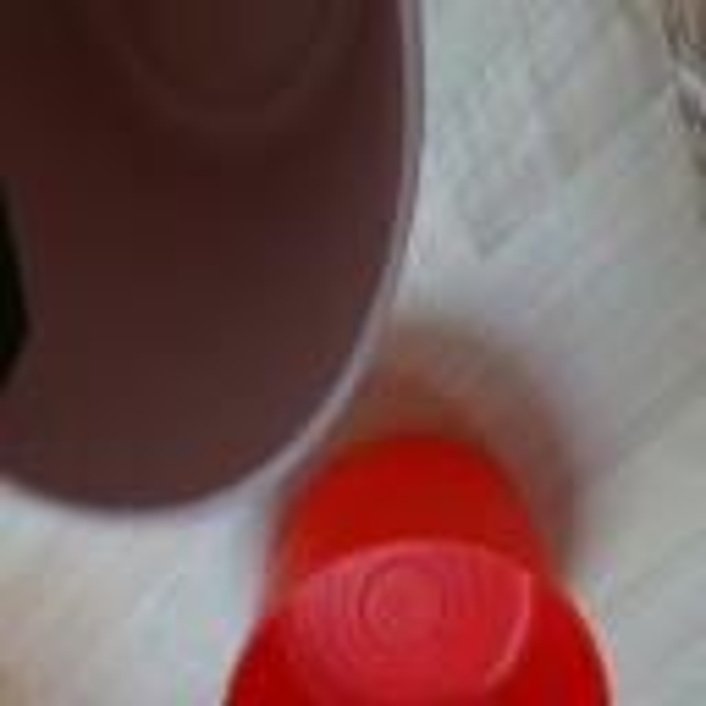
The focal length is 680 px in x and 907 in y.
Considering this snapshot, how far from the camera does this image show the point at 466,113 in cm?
17.0

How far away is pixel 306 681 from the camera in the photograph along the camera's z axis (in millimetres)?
229

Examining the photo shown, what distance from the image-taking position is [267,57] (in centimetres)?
15.7

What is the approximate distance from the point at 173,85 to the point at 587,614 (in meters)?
0.180

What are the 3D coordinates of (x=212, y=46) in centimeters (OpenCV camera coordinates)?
(-3.2, -5.2, 15.7)

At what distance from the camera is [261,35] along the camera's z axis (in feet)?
0.510

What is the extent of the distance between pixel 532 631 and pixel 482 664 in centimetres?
2.1

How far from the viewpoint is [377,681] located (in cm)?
23.1

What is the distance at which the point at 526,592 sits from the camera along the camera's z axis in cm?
21.8

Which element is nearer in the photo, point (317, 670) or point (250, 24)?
point (250, 24)

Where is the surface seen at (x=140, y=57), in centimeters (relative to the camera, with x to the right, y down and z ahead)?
(-4.8, -5.0, 15.6)

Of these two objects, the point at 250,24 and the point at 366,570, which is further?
the point at 366,570

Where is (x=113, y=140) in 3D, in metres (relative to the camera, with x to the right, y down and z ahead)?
(-0.051, -0.033, 0.145)

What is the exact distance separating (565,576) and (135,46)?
0.174 meters

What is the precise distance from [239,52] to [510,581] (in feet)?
0.475

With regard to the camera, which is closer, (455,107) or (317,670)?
(455,107)

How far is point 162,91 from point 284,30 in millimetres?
30

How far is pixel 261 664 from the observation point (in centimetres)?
20.9

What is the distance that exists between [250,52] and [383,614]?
0.137 meters

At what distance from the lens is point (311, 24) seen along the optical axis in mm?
154

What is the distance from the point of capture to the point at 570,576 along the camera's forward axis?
22.5 cm
